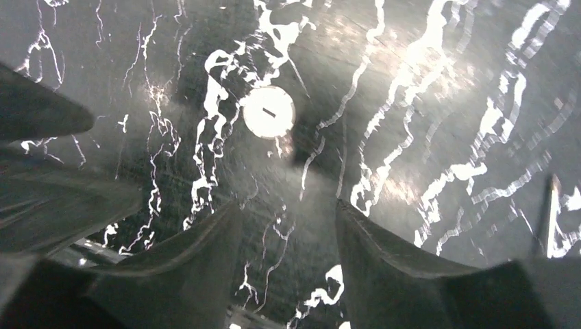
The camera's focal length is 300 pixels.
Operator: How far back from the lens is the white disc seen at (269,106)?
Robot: The depth is 8.8 inches.
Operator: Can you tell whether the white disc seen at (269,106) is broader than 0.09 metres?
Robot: Nope
